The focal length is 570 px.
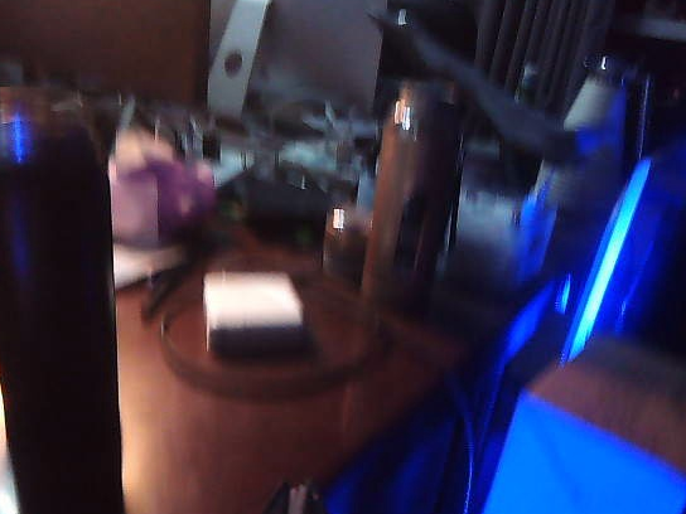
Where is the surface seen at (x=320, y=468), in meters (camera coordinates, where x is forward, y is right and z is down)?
(0.353, -0.014, 0.131)

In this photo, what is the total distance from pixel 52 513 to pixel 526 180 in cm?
70.4

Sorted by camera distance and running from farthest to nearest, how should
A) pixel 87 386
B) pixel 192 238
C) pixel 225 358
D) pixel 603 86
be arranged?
pixel 603 86
pixel 192 238
pixel 225 358
pixel 87 386

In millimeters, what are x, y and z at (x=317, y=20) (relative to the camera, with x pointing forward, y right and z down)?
(1289, -57, -524)

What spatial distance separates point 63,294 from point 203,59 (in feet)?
1.678

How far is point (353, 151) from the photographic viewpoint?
997mm

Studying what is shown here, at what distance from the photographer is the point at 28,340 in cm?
30.3

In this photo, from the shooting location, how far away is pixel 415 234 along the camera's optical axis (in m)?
0.548

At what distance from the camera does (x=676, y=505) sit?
348 mm

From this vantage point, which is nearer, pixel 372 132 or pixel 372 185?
pixel 372 185

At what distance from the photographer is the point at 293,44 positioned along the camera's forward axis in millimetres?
1334

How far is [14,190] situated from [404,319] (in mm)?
368

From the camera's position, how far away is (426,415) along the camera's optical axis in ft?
1.472

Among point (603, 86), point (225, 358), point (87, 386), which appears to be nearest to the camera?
point (87, 386)

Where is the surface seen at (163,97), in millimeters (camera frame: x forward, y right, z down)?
(771, -238, -211)

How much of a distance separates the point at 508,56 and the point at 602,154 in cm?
180.7

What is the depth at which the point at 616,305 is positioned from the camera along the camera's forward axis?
0.735 meters

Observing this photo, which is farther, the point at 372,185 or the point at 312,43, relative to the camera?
the point at 312,43

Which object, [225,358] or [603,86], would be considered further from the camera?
[603,86]

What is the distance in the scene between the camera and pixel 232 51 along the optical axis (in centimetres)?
141.2

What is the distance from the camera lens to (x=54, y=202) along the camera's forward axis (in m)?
0.278

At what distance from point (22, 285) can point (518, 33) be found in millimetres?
2700

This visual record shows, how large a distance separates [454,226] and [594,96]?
2.026 feet
